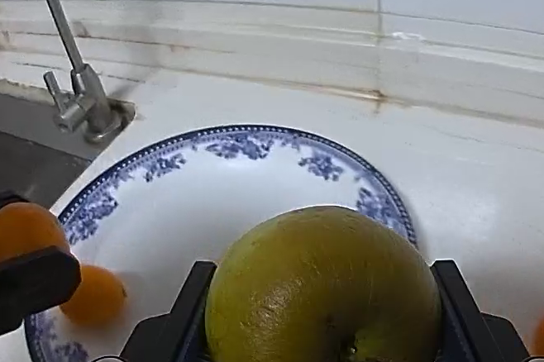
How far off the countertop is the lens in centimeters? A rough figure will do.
22 cm
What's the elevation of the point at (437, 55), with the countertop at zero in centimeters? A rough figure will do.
4 cm
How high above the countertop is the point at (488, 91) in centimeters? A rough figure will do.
2 cm
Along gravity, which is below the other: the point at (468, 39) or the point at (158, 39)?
the point at (158, 39)
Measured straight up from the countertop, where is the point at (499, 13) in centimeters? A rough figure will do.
7 cm
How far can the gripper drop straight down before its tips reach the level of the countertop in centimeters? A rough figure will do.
11 cm
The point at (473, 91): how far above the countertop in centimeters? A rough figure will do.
2 cm
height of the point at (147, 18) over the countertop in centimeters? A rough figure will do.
5 cm
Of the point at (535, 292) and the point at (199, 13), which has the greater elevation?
the point at (199, 13)
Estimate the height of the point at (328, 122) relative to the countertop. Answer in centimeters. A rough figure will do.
0 cm
